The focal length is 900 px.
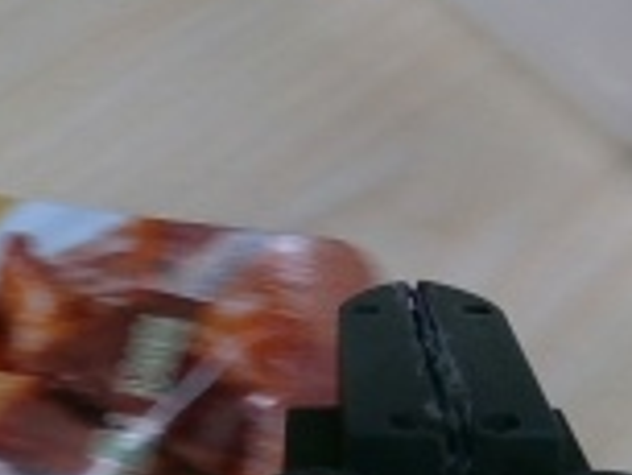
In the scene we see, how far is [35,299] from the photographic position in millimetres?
162

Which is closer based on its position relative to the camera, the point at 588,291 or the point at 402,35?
the point at 588,291

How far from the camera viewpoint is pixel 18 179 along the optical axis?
188 mm

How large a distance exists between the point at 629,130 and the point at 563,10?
2.8 cm

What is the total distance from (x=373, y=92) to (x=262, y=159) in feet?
0.094

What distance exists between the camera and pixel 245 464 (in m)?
0.143

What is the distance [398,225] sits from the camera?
0.180 m

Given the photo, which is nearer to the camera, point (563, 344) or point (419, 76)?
point (563, 344)

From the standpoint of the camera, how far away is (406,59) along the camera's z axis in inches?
7.86

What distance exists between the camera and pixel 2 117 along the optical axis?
0.195m

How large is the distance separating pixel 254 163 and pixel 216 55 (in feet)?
0.097

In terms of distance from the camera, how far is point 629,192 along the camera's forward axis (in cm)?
18.2

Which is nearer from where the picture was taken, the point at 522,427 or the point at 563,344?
the point at 522,427

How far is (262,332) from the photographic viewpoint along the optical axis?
0.151 m

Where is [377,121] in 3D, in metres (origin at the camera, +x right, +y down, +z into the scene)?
(0.013, -0.024, 0.192)

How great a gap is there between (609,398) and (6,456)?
4.17 inches

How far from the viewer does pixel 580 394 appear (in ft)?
0.530

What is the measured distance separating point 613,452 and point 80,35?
0.470 ft

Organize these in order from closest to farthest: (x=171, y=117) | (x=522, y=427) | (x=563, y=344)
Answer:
1. (x=522, y=427)
2. (x=563, y=344)
3. (x=171, y=117)

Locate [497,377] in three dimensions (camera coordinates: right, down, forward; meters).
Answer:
(0.018, 0.014, 0.086)

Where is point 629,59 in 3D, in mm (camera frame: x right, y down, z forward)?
(56, -32, 162)

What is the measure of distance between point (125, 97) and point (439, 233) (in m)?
0.074

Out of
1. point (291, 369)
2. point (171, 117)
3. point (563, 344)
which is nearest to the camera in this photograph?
point (291, 369)
